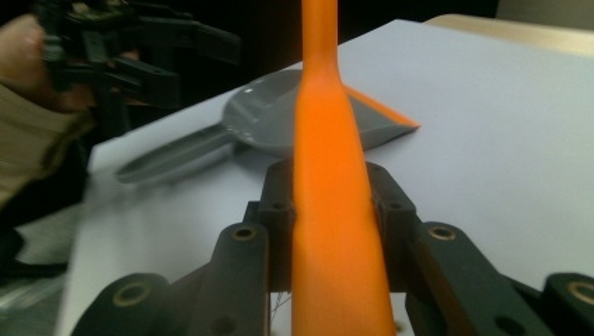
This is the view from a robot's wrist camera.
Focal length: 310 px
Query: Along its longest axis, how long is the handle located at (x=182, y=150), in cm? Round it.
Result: The real-world length of the handle located at (x=182, y=150) comes to approximately 10 centimeters.
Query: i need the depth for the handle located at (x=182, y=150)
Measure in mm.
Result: Looking through the camera, the handle located at (x=182, y=150) is about 265 millimeters away.
